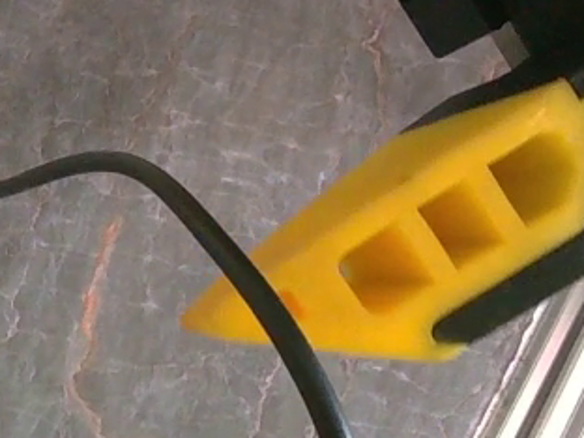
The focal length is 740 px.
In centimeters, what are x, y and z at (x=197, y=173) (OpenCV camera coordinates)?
(-4.3, -2.1, 34.9)

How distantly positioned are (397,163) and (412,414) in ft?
0.796

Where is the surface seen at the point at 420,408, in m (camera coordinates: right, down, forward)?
(0.059, 0.087, 0.330)

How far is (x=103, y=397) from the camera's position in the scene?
0.317 metres

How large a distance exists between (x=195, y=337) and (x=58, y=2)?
17.4cm

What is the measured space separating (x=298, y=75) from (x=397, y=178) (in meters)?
0.276

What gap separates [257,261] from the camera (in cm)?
10.9

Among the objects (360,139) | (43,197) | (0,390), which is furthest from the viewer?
(360,139)

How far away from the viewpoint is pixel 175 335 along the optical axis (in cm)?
32.7

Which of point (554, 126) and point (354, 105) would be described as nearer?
point (554, 126)

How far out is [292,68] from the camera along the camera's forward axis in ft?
1.213

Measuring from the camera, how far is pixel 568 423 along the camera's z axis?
1.100 feet

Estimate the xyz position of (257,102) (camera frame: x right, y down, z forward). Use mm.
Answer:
(-16, -57, 363)

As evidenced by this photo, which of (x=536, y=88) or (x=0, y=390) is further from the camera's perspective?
(x=0, y=390)

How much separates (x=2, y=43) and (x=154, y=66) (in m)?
0.069

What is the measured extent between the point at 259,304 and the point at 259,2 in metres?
0.320

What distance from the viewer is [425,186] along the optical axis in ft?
0.315

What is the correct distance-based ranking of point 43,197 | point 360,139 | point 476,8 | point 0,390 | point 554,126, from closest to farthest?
point 554,126 < point 476,8 < point 0,390 < point 43,197 < point 360,139

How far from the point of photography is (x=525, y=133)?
94mm

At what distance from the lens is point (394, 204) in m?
0.097

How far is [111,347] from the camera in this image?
0.323 metres

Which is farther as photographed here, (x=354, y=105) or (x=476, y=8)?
(x=354, y=105)
